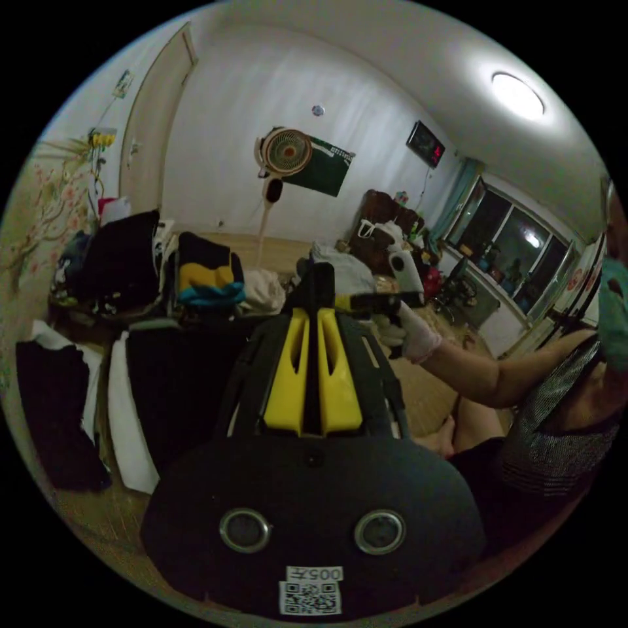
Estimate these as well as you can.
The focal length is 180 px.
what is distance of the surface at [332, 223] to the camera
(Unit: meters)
It's about 3.031 meters away.
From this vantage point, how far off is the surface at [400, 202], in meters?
Looks like 3.071 meters.
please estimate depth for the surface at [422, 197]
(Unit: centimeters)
Its depth is about 307.7 centimeters.
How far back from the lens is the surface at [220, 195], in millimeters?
That's 1963 millimeters.
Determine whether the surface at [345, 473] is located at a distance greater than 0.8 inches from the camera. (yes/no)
Yes.
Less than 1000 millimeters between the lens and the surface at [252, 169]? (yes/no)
No.
